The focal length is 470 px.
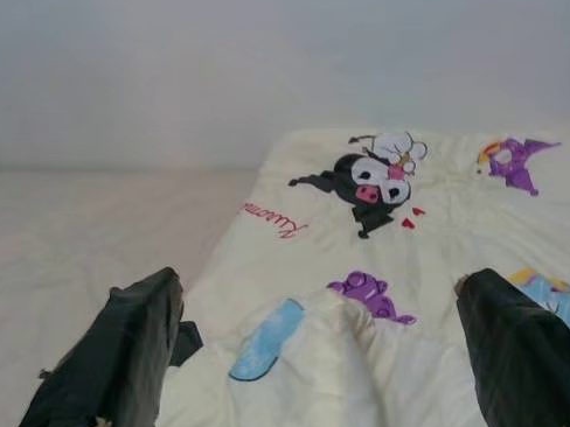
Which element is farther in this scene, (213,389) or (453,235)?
(453,235)

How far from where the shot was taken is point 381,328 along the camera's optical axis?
0.50m

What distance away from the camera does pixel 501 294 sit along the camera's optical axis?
0.09m

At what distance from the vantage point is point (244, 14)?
859mm

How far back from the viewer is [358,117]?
0.90m

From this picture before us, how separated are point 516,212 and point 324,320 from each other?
437 millimetres

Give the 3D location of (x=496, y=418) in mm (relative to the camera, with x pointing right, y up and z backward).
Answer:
(39, -38, -87)

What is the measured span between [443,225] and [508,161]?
0.589 ft

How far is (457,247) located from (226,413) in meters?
0.40

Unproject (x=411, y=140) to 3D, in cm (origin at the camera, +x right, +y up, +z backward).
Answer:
(22.3, 12.9, -85.1)

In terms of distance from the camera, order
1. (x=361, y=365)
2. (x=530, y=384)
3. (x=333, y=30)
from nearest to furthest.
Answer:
(x=530, y=384) < (x=361, y=365) < (x=333, y=30)

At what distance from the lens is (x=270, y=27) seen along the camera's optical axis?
0.86 metres

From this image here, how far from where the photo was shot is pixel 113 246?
2.841 feet

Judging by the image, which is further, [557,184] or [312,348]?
[557,184]

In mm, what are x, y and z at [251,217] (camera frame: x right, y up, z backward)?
(-56, -7, -788)

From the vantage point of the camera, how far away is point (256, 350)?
0.41 meters

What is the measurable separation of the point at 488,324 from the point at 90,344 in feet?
0.24

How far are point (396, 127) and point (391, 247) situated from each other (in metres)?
0.30

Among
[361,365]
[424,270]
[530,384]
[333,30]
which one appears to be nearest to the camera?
[530,384]

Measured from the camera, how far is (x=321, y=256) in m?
0.68

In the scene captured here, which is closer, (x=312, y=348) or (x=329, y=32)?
(x=312, y=348)

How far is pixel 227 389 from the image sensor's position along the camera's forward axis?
427mm

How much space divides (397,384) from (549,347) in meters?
0.39
